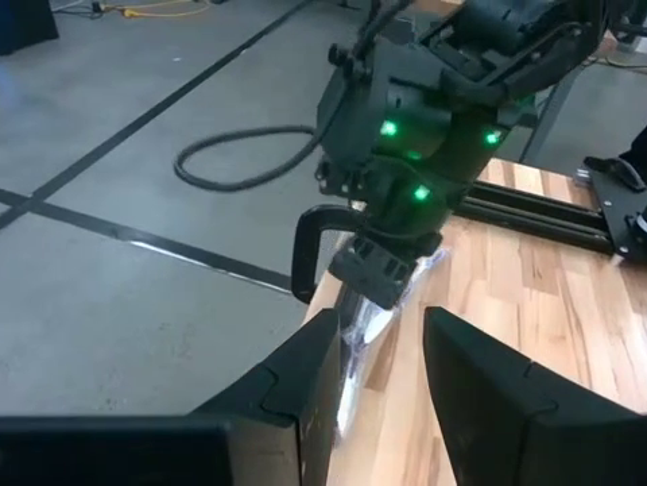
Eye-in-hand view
point (90, 335) distance from viewpoint ... 5 feet.
nearer to lens (point (43, 261) / point (378, 348)) ... Point (378, 348).
point (409, 92) distance from point (10, 69) ... 11 feet.
sensor-to-point (10, 69) distance ... 9 feet.
point (93, 228) camera distance ... 6 feet.
point (382, 411)/point (409, 92) closer to camera ... Point (409, 92).
